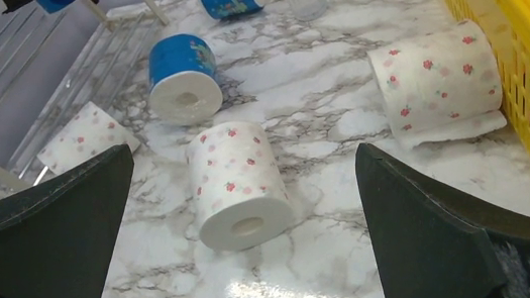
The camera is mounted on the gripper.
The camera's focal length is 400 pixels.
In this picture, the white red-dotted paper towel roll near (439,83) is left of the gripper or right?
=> right
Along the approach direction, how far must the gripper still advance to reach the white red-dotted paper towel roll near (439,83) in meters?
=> around 0.199 m
